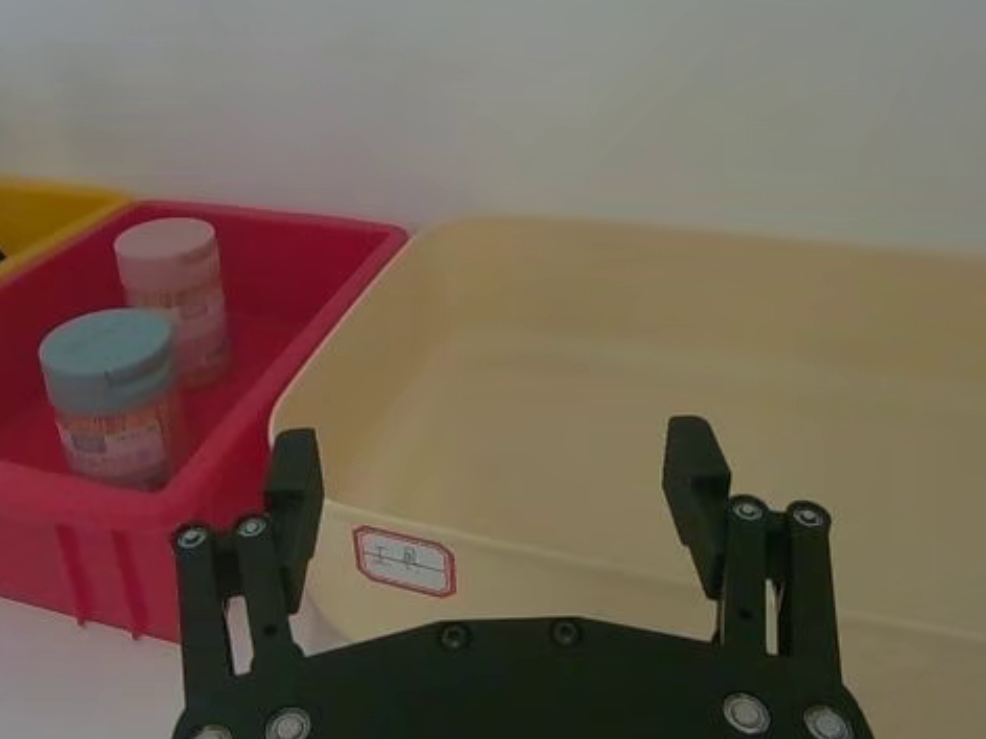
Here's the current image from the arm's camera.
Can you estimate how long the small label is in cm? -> 3.0cm
